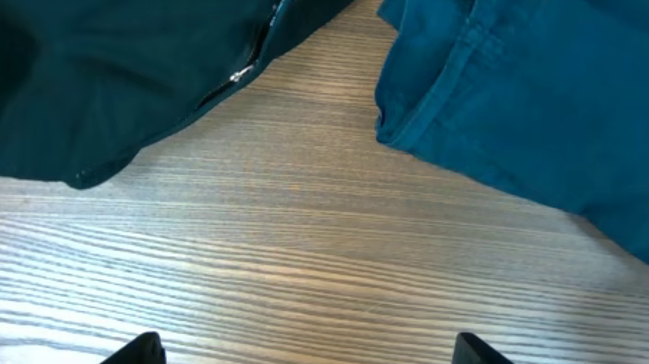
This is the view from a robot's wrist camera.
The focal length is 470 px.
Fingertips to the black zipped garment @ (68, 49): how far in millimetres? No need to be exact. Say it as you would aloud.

Two hundred forty-eight millimetres.

